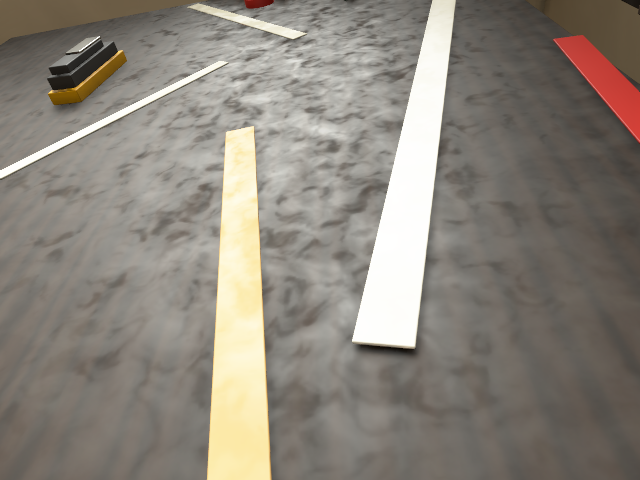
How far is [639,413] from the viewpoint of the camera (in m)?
0.279

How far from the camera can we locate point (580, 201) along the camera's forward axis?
42.7 cm

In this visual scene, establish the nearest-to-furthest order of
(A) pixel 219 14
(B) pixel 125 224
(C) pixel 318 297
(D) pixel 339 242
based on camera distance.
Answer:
1. (C) pixel 318 297
2. (D) pixel 339 242
3. (B) pixel 125 224
4. (A) pixel 219 14

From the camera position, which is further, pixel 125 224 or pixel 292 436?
pixel 125 224

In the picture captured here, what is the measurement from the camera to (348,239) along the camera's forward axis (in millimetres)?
440

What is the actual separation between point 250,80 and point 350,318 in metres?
0.537

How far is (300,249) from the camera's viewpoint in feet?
1.444

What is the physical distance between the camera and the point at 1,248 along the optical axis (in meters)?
0.524

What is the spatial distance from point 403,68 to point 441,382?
53.0 cm

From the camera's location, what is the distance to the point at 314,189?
1.678ft

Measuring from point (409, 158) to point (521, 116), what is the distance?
0.148 meters

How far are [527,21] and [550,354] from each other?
65.1 cm

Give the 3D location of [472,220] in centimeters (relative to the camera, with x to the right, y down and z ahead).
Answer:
(13.3, -1.7, 43.2)

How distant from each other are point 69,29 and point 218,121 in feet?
2.909

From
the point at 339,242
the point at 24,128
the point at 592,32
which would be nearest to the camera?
the point at 339,242

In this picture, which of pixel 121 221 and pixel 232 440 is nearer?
pixel 232 440

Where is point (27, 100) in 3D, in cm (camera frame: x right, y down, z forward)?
(-52.9, -25.2, 89.5)

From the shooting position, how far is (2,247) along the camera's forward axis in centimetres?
52.5

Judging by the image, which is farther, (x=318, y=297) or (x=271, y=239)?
(x=271, y=239)

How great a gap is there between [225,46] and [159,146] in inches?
15.20

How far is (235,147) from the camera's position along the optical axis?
1.980 ft

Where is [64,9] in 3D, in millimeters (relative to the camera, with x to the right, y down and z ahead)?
(-968, -874, 1877)

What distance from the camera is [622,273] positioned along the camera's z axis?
0.358 metres
